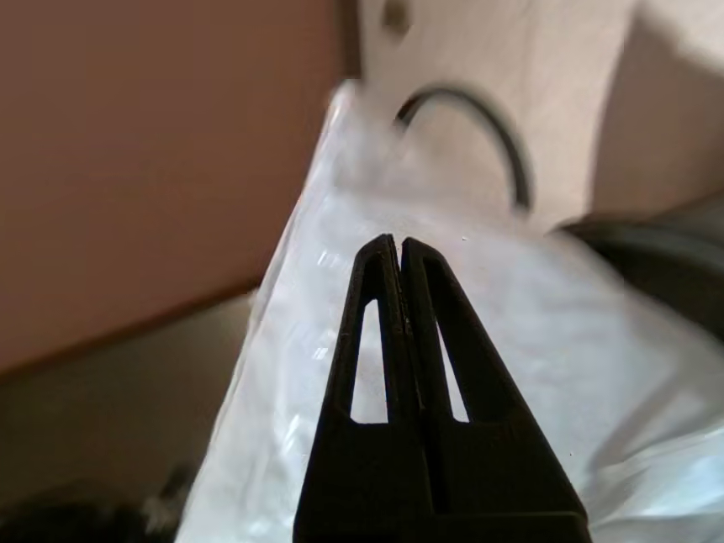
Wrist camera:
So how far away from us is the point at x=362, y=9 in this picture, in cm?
Its depth is about 73.9cm.

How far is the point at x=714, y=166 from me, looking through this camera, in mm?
454mm or so.

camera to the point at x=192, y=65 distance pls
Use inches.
The depth is 27.3in.

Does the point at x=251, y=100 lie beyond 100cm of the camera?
No

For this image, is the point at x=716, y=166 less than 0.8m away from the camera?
Yes

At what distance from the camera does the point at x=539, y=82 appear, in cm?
Close to 54.8cm.

